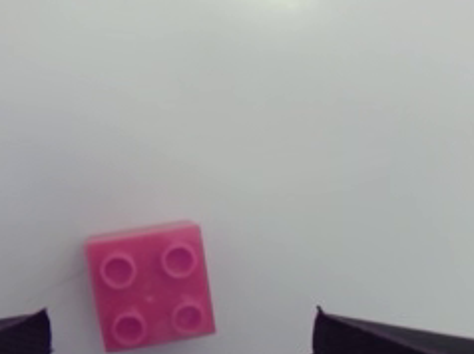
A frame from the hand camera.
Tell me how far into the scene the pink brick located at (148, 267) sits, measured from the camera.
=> 4.7 in
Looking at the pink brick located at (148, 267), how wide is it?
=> 1.2 in
